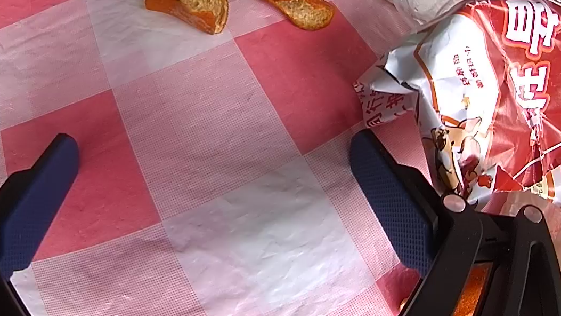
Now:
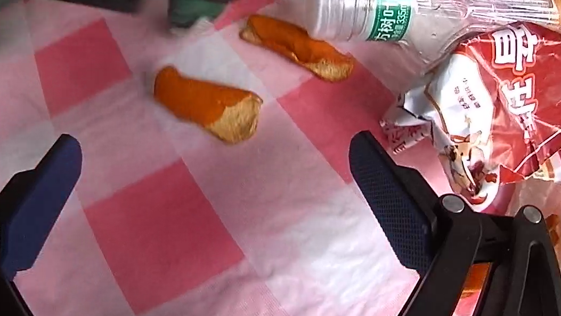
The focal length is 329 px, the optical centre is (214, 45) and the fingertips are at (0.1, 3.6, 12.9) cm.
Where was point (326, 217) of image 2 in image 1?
[269, 190]
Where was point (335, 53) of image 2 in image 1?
out of view
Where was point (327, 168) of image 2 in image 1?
[280, 129]
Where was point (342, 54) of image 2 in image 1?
out of view
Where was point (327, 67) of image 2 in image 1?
[301, 9]
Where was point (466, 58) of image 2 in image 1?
[471, 22]
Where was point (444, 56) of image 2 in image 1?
[444, 16]
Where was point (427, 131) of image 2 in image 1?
[411, 103]
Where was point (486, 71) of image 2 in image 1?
[494, 45]
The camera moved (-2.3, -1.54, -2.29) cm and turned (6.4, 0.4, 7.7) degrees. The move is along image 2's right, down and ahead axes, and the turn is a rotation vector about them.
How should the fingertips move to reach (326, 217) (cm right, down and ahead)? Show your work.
Same point in image 1: (269, 190)
Lens distortion: too large to triangulate
Depth ≈ 12.1 cm
Right of the camera ≈ 4.8 cm
Down from the camera ≈ 7.4 cm
From the fingertips = (right, down, depth) - fingertips = (4.8, 7.4, 12.1) - (0.1, 3.6, 12.9) = (4.7, 3.8, -0.8) cm
Is that point where the fingertips would close? no
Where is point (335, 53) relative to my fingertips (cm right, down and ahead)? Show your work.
Same point in image 1: out of view, so can't triangulate
Depth ≈ 16.0 cm
Right of the camera ≈ 6.2 cm
Down from the camera ≈ 0.4 cm
From the fingertips = (right, down, depth) - fingertips = (6.2, 0.4, 16.0) - (0.1, 3.6, 12.9) = (6.1, -3.2, 3.1) cm
Is that point where the fingertips would close? no
